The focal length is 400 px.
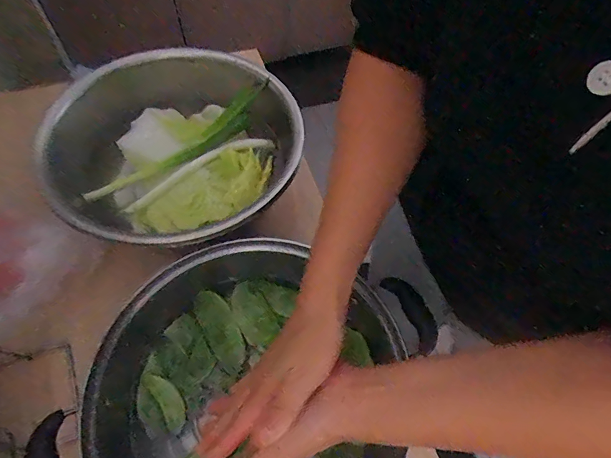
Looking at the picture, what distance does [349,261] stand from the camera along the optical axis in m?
0.299

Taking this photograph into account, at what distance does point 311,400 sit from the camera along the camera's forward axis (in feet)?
0.889

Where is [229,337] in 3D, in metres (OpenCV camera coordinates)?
(-0.078, 0.111, 0.408)

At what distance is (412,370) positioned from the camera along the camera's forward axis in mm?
272

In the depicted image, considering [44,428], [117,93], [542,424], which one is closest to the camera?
[542,424]

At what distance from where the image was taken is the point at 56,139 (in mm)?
468

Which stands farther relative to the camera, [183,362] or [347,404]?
[183,362]

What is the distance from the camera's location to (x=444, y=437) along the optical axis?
243mm

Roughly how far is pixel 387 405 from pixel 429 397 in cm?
2.8

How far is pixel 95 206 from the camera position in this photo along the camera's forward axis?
461 millimetres

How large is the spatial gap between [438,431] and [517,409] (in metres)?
0.049

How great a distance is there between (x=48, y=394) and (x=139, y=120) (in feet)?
1.091

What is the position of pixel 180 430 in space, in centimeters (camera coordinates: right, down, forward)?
(-11.3, 18.4, 36.4)

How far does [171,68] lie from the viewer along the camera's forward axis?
543mm

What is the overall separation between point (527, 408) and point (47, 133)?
525mm

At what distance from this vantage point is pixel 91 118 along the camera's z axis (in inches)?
19.33

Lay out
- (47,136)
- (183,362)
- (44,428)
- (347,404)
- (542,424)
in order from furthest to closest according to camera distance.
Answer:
(47,136) > (183,362) > (44,428) > (347,404) > (542,424)

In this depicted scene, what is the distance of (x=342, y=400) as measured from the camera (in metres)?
0.272

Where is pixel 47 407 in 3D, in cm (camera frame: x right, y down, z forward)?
(-27.1, 18.7, 42.3)

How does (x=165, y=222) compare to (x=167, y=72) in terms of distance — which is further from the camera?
(x=167, y=72)

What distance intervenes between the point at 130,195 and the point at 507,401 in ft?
1.441

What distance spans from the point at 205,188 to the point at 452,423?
1.209ft

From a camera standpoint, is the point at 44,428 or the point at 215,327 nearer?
the point at 44,428
